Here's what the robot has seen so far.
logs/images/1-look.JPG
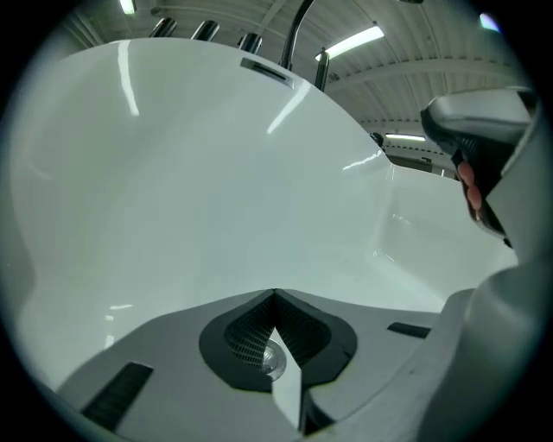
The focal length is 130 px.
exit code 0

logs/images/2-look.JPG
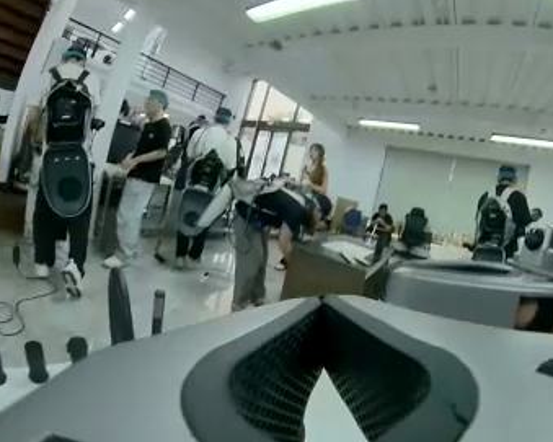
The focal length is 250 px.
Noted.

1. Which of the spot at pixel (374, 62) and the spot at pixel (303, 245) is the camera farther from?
spot at pixel (374, 62)
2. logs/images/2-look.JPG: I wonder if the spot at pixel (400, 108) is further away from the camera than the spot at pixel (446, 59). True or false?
True.
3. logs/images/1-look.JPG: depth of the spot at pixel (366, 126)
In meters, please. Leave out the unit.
3.07
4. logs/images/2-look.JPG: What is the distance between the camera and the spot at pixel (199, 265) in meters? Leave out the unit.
2.74
